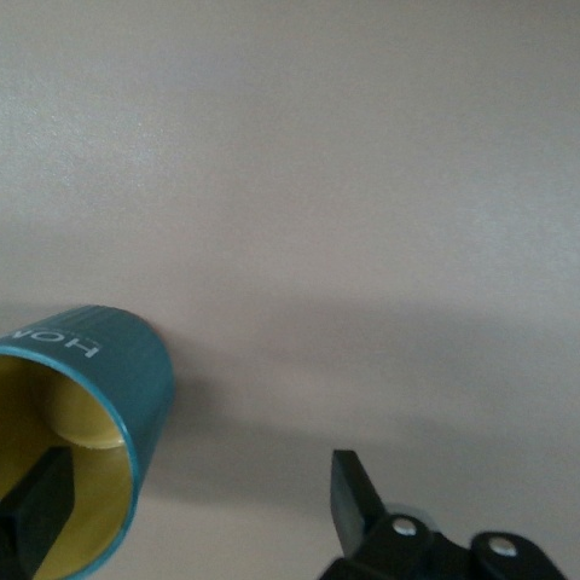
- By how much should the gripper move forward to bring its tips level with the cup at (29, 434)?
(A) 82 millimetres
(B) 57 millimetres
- B
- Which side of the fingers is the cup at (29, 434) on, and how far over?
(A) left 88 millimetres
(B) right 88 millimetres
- A
